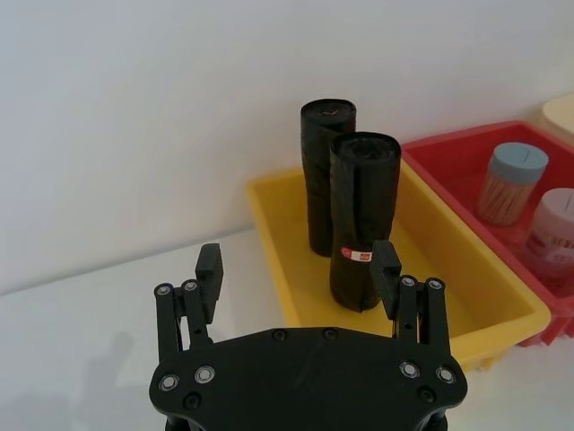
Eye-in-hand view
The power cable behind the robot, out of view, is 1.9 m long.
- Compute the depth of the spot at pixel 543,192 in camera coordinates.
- 43.0 cm
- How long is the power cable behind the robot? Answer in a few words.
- 1.9 m long
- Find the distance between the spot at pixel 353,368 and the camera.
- 10.4 cm
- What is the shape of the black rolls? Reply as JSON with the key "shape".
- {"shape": "cylinder"}
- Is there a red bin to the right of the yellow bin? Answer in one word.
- Yes
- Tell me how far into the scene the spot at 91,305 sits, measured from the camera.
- 36.0 cm
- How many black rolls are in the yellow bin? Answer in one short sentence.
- There are two black rolls in the yellow bin.
